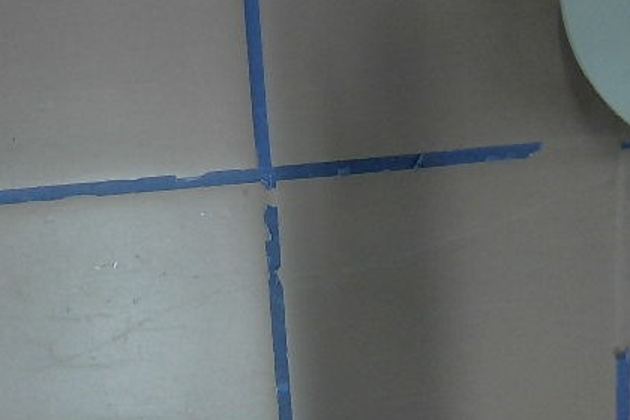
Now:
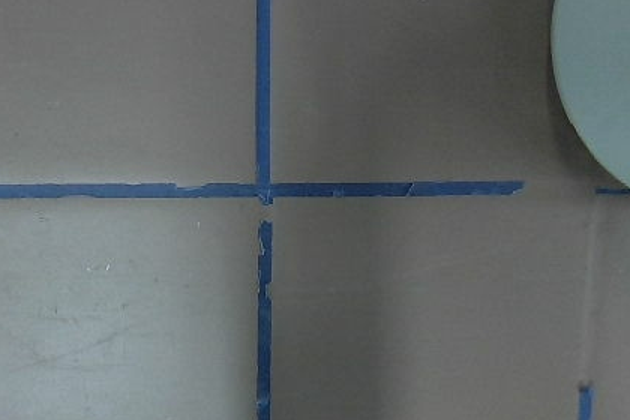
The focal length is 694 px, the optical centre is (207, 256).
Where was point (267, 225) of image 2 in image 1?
[273, 210]
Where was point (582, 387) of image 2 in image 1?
[619, 353]
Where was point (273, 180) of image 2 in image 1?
[275, 163]
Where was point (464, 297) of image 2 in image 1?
[484, 268]
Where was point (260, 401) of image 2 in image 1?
[279, 387]
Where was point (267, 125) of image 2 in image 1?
[264, 107]
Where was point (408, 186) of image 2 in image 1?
[417, 158]
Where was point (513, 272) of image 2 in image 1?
[536, 238]
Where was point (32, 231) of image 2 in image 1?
[38, 234]
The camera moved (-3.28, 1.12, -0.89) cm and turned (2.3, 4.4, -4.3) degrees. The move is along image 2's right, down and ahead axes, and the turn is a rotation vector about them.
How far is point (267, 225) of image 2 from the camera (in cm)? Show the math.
In image 1: (273, 210)
Lens distortion: small
Without the rotation = (273, 210) rotated by (-2.3, -4.4, 4.3) degrees = (222, 241)
Parallax in x = 222 - 267 = -45 px
Pixels from centre = 222 - 207 = 15 px
Depth = (focal length * move right - pixels from centre * move ahead) / parallax = (694 * (-3.28) - 15 * (-0.89)) / (-45) = (-2276.32 - (-13.35)) / (-45) = -2262.97 / (-45) = 50.3 cm
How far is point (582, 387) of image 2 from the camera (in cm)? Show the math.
In image 1: (619, 353)
Lens distortion: small
Without the rotation = (619, 353) rotated by (-2.3, -4.4, 4.3) degrees = (544, 405)
Parallax in x = 544 - 582 = -38 px
Pixels from centre = 544 - 207 = 337 px
Depth = (focal length * move right - pixels from centre * move ahead) / parallax = (694 * (-3.28) - 337 * (-0.89)) / (-38) = (-2276.32 - (-299.93)) / (-38) = -1976.39 / (-38) = 52.0 cm
